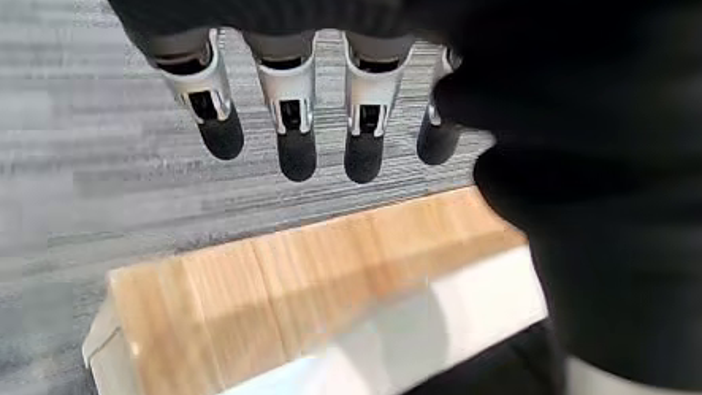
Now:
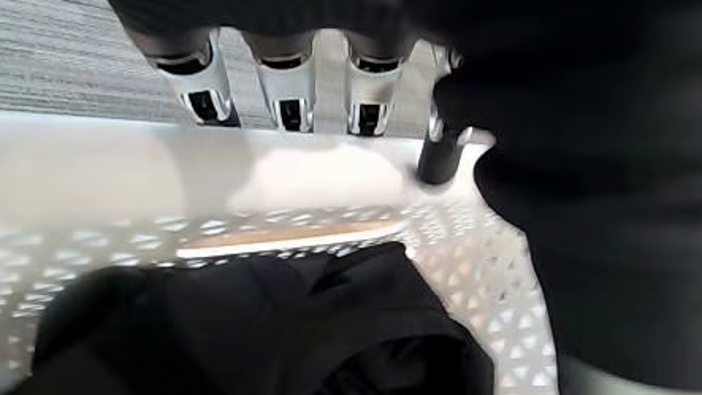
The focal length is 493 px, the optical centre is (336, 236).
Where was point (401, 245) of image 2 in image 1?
hidden
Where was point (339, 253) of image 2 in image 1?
hidden
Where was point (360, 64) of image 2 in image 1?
on the gripper
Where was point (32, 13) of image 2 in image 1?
hidden
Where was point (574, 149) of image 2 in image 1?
on the gripper
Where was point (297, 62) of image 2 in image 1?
on the gripper
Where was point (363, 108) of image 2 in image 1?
on the gripper
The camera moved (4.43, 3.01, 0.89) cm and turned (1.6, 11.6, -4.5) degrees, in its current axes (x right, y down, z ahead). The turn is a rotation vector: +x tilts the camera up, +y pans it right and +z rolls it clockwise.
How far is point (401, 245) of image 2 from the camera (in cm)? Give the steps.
Match in image 1: hidden, so can't triangulate
Estimated depth ~ 24.8 cm
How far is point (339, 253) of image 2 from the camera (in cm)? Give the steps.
Match in image 1: hidden, so can't triangulate
Estimated depth ~ 22.2 cm
